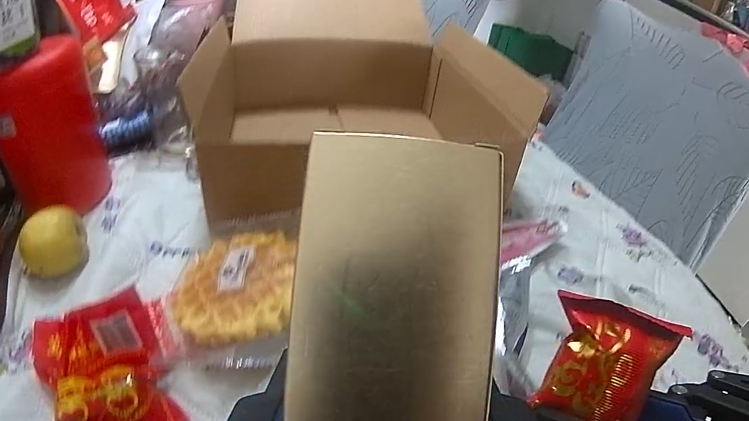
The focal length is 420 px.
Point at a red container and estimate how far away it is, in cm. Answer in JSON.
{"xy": [39, 110], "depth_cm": 22.9}
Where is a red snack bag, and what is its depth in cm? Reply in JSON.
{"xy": [93, 354], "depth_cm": 19.5}
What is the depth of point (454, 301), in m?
0.084
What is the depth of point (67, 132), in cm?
26.3
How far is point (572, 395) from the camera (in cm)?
12.0
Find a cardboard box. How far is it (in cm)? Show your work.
Location: (400, 222)
Edge pixels: (289, 342), (491, 359)
Size in pixels = sqrt((491 - 289)**2 + (359 - 342)**2) = 203 px
True size ~ 4.2 cm
Distance = focal length * true size / size in pixels = 420 * 4.2 / 203 = 8.7 cm
